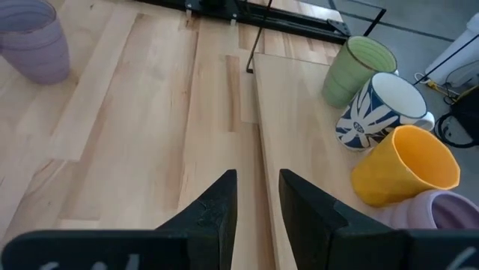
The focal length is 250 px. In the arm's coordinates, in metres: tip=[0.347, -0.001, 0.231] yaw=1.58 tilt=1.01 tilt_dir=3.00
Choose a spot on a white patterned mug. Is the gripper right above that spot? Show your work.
White patterned mug: pixel (386, 106)
Going straight down, the gripper lands at: (200, 264)
Gap right in the picture ~ 0.211 m
Gap up in the picture ~ 0.170 m
Picture right, in the arm's axes = (cos(yaw), sin(yaw)) = (cos(1.58), sin(1.58)) = (-0.009, 1.000)
Picture up, in the arm's axes = (-sin(yaw), cos(yaw)) = (-1.000, -0.009)
Move = gap right * picture right + gap up * picture up = 0.211 * (-0.009, 1.000) + 0.170 * (-1.000, -0.009) = (-0.172, 0.209) m
Target = tip + move = (0.347, -0.001) + (-0.172, 0.209) = (0.175, 0.208) m
Distance to move = sqrt((-0.172)**2 + 0.209**2) = 0.271 m
Lined up (within 0.02 m)? 0.271 >= 0.02, so no
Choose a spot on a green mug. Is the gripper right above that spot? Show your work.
Green mug: pixel (364, 58)
Going straight down, the gripper lands at: (200, 264)
Gap right in the picture ~ 0.220 m
Gap up in the picture ~ 0.280 m
Picture right, in the arm's axes = (cos(yaw), sin(yaw)) = (cos(1.58), sin(1.58)) = (-0.009, 1.000)
Picture up, in the arm's axes = (-sin(yaw), cos(yaw)) = (-1.000, -0.009)
Move = gap right * picture right + gap up * picture up = 0.220 * (-0.009, 1.000) + 0.280 * (-1.000, -0.009) = (-0.282, 0.217) m
Target = tip + move = (0.347, -0.001) + (-0.282, 0.217) = (0.065, 0.216) m
Distance to move = sqrt((-0.282)**2 + 0.217**2) = 0.356 m
Lined up (within 0.02 m)? 0.356 >= 0.02, so no
